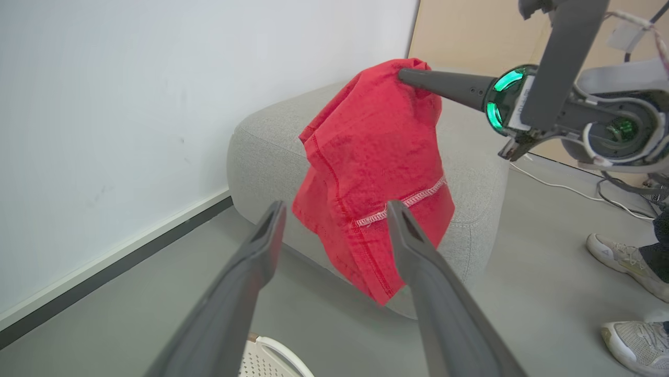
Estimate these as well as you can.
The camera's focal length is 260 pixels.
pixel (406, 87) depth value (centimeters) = 25
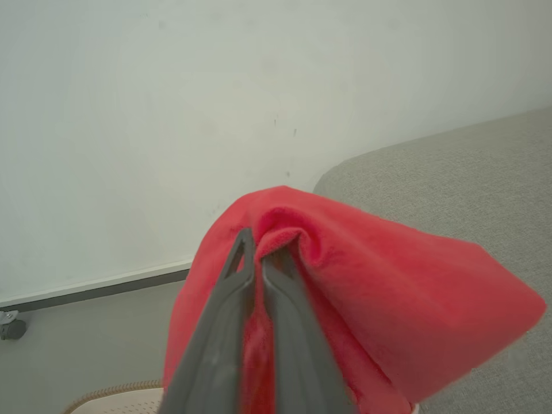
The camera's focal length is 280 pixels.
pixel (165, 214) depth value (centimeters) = 66
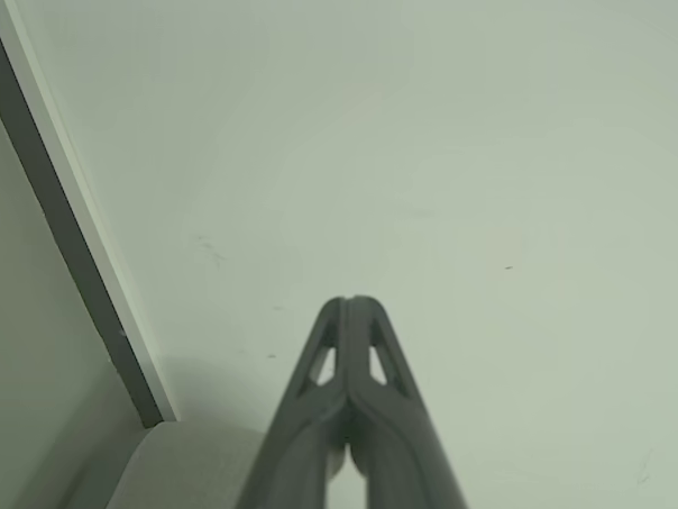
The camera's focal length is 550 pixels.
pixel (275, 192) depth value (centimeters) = 66
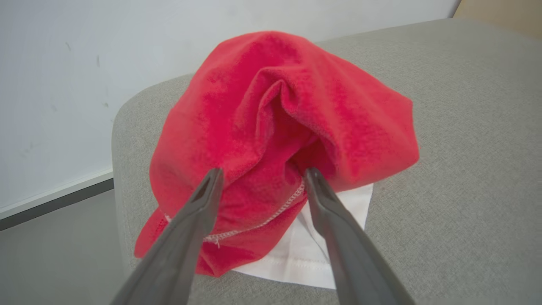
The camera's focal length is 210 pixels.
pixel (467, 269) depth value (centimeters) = 12
